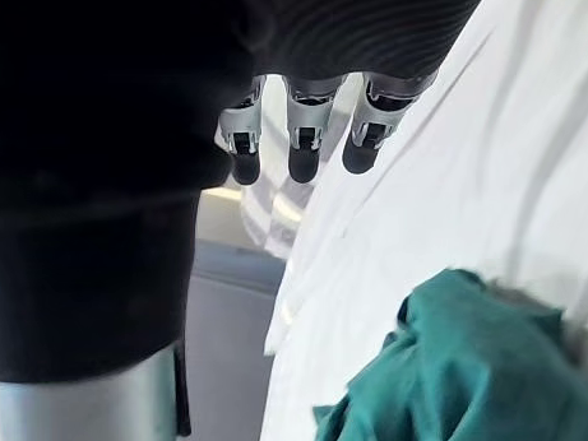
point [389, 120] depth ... 15 cm
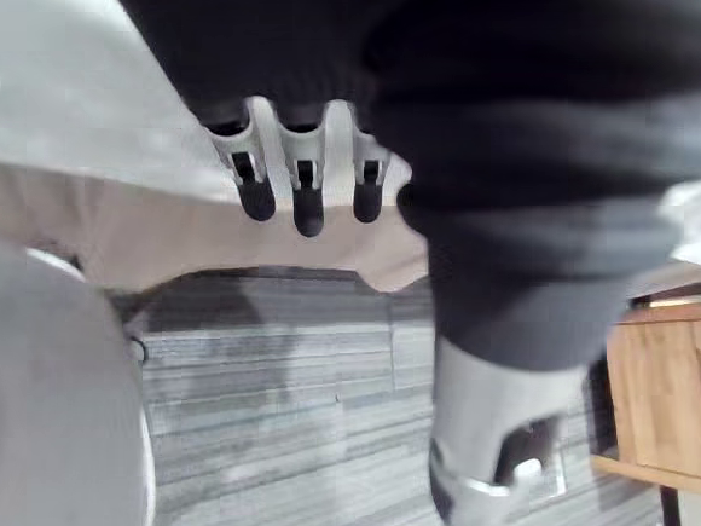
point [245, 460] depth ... 55 cm
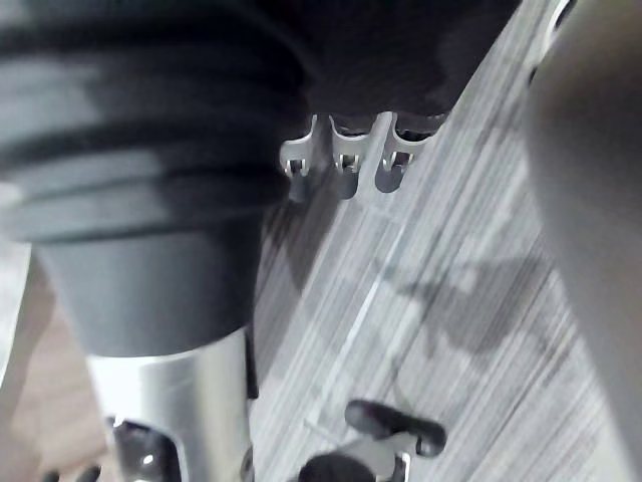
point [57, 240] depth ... 8 cm
